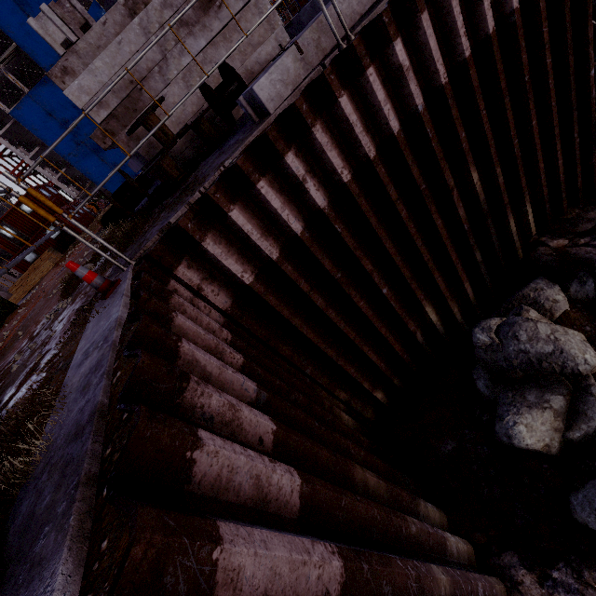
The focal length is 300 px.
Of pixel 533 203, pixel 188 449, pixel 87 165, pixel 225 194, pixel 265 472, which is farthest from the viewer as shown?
pixel 87 165

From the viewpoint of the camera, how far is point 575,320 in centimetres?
527

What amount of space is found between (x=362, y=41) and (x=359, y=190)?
1.74 metres

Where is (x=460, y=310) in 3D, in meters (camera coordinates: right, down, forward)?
(3.71, 0.29, 6.80)

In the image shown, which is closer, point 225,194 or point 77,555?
point 77,555

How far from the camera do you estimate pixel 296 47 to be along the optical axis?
12.7ft

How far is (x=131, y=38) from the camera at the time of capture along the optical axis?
504cm

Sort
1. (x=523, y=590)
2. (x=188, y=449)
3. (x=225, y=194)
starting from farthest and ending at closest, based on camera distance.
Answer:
(x=523, y=590) → (x=225, y=194) → (x=188, y=449)

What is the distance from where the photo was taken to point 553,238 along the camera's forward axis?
6543 mm

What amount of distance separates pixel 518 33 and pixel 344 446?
6480 mm

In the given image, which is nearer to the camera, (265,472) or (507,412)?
(265,472)

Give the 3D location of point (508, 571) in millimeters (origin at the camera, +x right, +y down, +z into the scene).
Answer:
(2964, 3841, 4188)

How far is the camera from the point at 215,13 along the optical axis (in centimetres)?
527

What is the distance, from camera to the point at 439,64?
163 inches

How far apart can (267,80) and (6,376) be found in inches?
230

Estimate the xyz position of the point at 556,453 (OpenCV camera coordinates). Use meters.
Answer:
(3.88, 2.34, 4.48)

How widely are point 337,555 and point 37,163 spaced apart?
4.22 metres

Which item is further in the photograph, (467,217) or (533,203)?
(533,203)

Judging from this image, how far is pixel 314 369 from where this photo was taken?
17.9 ft

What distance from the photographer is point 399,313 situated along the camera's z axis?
5.78 m

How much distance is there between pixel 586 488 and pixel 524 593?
5.42 feet

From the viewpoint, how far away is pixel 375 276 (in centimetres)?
516

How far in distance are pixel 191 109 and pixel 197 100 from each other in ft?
0.73
